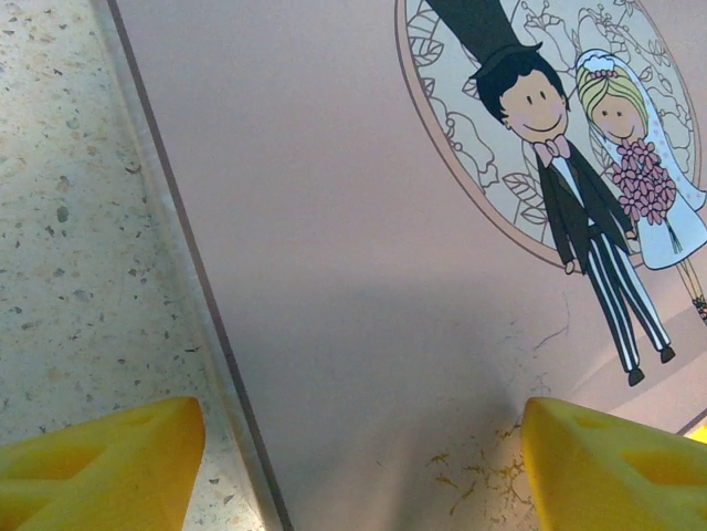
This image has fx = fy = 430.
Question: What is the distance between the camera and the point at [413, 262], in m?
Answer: 0.091

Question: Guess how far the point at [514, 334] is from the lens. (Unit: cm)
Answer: 9.8

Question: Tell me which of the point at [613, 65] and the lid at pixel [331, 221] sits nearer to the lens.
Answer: lid at pixel [331, 221]

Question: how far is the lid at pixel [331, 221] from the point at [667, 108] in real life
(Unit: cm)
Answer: 13.8

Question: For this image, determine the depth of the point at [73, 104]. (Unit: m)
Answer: 0.154

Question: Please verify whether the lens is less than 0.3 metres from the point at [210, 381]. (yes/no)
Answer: Yes

